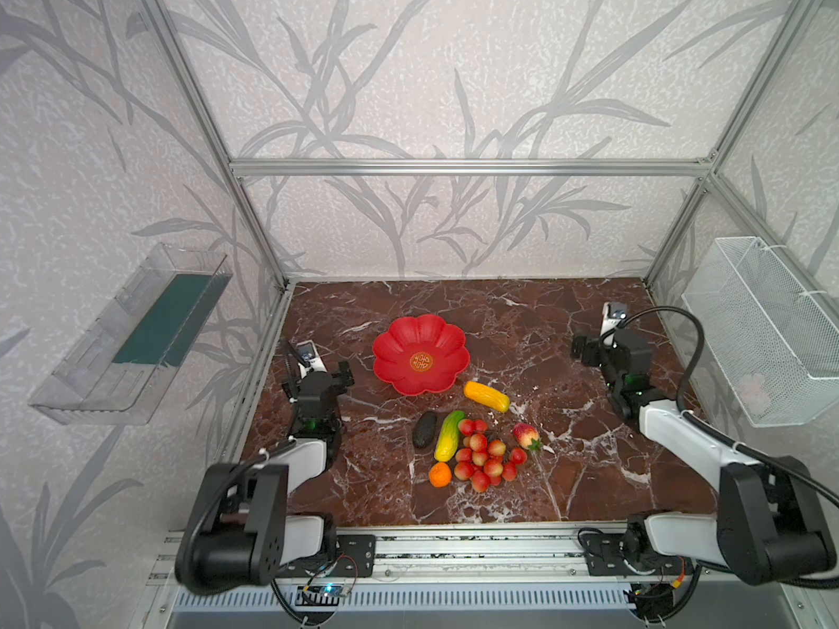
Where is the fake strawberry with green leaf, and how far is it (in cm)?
(527, 436), 86.7 cm
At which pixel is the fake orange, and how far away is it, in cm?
(439, 475), 81.6 cm
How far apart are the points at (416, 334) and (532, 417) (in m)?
0.381
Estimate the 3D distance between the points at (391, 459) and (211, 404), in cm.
45.3
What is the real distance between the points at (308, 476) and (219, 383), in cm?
50.0
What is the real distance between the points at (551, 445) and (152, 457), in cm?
82.6
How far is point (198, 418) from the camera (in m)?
0.883
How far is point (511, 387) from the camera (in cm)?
99.8
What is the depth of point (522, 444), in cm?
87.0
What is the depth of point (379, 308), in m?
1.171
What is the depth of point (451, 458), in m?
0.860
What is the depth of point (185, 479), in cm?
84.4
